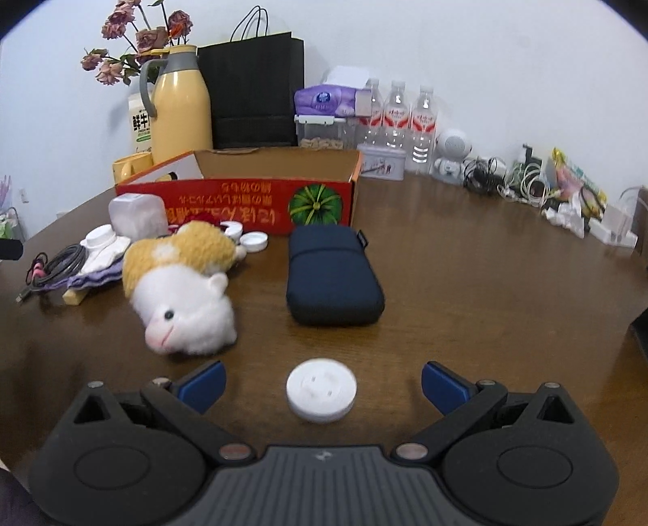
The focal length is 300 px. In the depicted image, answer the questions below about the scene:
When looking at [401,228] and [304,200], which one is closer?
[304,200]

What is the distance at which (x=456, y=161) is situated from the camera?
2.010 feet

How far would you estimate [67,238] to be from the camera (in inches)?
14.22

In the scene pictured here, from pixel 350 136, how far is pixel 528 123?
475 millimetres

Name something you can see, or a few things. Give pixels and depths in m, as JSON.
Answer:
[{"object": "open red cardboard box", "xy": [242, 202], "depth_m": 0.320}, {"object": "black paper bag", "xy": [253, 89], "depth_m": 0.544}, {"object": "plush hamster", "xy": [182, 287], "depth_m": 0.179}, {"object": "dark blue pouch", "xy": [332, 275], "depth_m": 0.231}, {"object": "white round disc", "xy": [321, 389], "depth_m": 0.167}]

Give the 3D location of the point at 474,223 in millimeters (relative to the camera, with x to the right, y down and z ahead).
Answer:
(231, -106, 418)

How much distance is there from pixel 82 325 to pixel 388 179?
0.58 meters

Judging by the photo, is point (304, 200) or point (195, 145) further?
point (195, 145)

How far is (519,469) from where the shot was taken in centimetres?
4.3

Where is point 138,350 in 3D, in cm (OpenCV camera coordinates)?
(-13.9, 4.4, 19.1)

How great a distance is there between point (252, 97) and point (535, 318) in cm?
66.6

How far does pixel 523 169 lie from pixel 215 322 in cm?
74.9

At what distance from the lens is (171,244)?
20.6cm

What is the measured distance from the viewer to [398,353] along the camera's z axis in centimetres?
20.4

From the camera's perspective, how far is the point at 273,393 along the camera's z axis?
17.4 cm

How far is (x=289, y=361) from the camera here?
194 mm

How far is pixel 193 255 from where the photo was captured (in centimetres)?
21.5

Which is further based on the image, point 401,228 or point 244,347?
point 401,228
